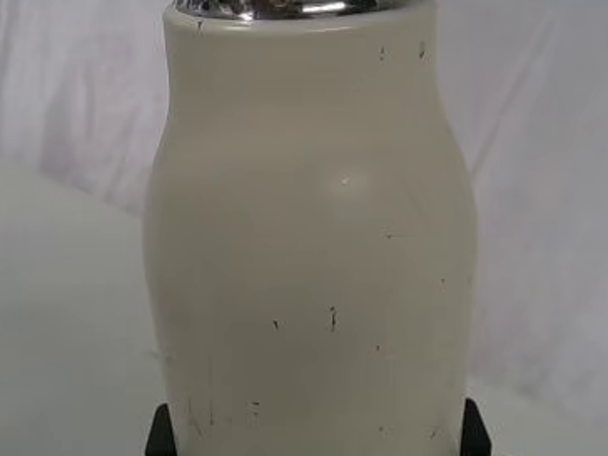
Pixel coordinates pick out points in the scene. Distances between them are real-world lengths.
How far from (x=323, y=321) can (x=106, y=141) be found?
0.622m

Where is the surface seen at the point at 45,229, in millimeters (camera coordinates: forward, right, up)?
(562, -223, -1)

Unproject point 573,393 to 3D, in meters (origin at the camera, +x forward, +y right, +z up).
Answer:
(0.570, 0.231, -0.142)

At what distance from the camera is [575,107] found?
0.510m

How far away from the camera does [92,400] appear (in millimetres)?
389

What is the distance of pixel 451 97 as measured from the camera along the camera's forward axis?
21.27 inches

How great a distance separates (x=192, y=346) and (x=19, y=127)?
2.262 feet

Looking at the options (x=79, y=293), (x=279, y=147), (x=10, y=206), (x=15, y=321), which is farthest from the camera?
(x=10, y=206)

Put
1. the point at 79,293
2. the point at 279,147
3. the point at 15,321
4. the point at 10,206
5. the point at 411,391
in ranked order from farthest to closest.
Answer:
the point at 10,206 → the point at 79,293 → the point at 15,321 → the point at 411,391 → the point at 279,147

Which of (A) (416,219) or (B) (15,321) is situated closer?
(A) (416,219)

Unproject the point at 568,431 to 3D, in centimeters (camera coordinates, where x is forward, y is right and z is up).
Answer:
(49.6, 19.7, -15.2)

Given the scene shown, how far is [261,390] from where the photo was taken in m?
0.130

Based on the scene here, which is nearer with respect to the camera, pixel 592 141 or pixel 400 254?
pixel 400 254

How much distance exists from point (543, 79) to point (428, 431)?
0.434 meters

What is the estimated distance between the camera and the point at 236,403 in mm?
134

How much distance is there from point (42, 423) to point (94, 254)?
0.205 m

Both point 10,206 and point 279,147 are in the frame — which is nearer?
point 279,147

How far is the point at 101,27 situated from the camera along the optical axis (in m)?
0.661

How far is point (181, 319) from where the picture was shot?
0.132m

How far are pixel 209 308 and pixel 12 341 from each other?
34.2 cm

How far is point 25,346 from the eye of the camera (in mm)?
417

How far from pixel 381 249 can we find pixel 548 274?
0.474 meters

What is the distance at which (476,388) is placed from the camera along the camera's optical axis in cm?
52.0
